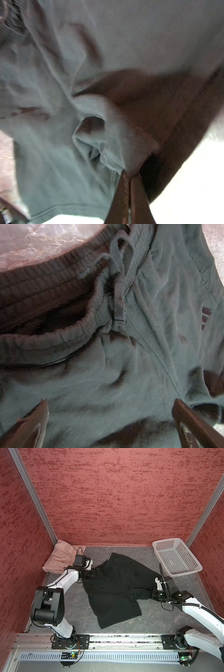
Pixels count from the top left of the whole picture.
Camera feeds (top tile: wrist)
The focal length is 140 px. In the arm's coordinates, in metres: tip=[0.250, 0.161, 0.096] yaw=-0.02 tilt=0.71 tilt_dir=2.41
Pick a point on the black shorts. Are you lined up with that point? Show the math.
Black shorts: pixel (81, 43)
Spot straight below the gripper: (164, 142)
Error right in the picture ~ -0.099 m
Error up in the picture ~ 0.117 m
Picture right, in the arm's axes = (cos(yaw), sin(yaw)) = (cos(-0.02), sin(-0.02)) = (1.000, -0.020)
Picture up, in the arm's axes = (-sin(yaw), cos(yaw)) = (0.020, 1.000)
Move = error right * picture right + error up * picture up = -0.099 * (1.000, -0.020) + 0.117 * (0.020, 1.000) = (-0.097, 0.119) m
New position = tip + move = (0.250, 0.161) + (-0.097, 0.119) = (0.153, 0.280) m
Length of the move = sqrt((-0.097)**2 + 0.119**2) = 0.154 m
Lined up (within 0.02 m)? 0.154 >= 0.02, so no
